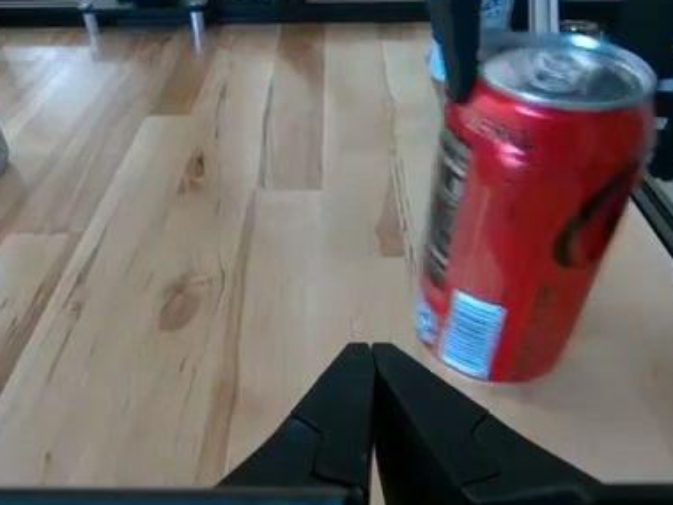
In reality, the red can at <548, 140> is 2.4 inches wide.
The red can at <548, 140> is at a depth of 6.3 inches.
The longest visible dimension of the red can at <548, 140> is 5.0 inches.
